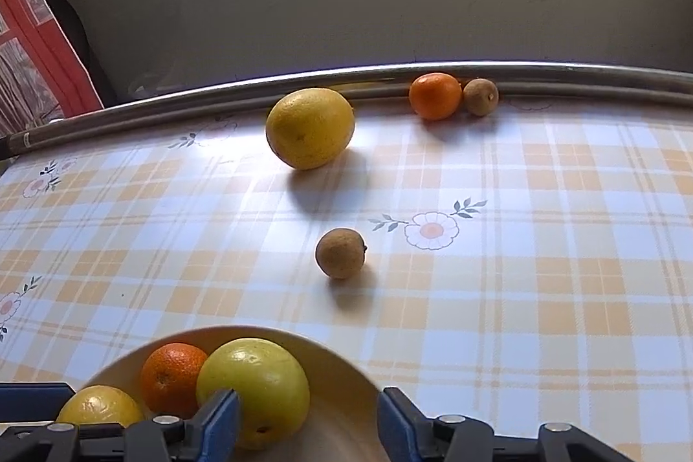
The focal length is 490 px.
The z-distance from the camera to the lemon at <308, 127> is 30 centimetres.
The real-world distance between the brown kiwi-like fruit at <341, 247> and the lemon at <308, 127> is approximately 10 centimetres.
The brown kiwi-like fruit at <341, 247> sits 25 centimetres from the camera.
